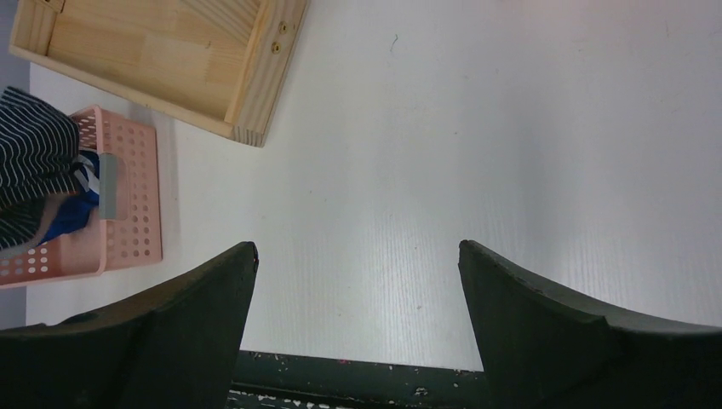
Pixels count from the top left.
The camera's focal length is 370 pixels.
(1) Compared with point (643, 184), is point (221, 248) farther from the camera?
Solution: Yes.
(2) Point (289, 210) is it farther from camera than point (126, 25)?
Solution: No.
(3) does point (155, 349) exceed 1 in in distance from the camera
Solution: Yes.
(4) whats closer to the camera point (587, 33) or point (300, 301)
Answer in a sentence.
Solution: Of point (587, 33) and point (300, 301), the lower depth value goes to point (587, 33).
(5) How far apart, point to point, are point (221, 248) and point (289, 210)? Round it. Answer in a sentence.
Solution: As the crow flies, point (221, 248) to point (289, 210) is 4 in.
